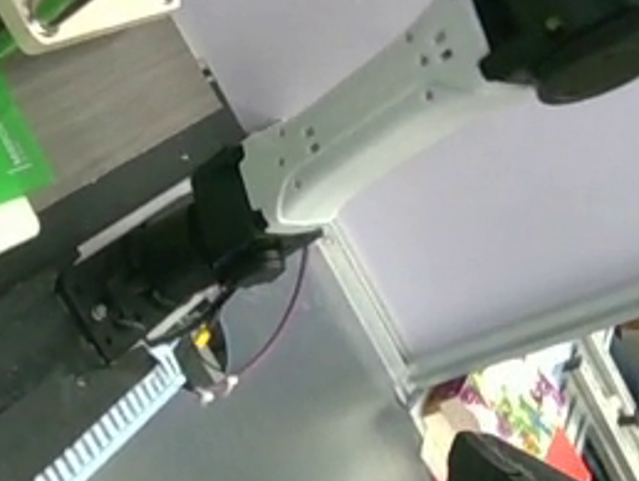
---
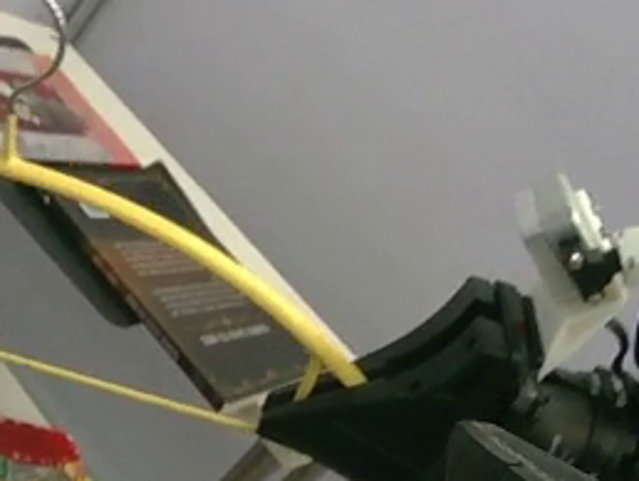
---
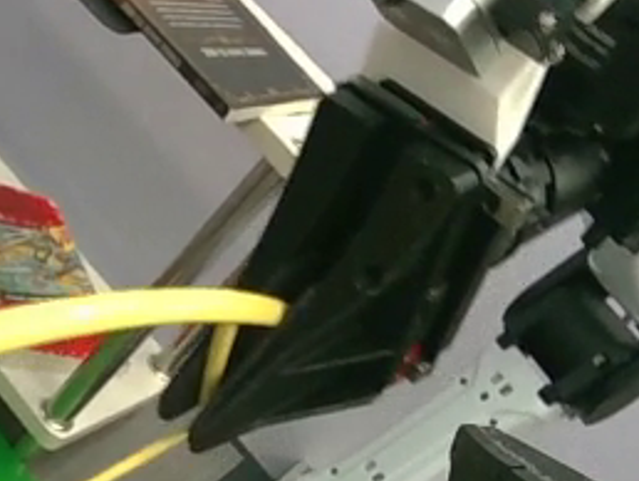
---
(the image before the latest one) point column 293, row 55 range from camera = 102 cm
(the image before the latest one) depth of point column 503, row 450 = 13 cm
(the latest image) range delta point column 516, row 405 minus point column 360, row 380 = 30 cm
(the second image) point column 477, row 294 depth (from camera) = 44 cm
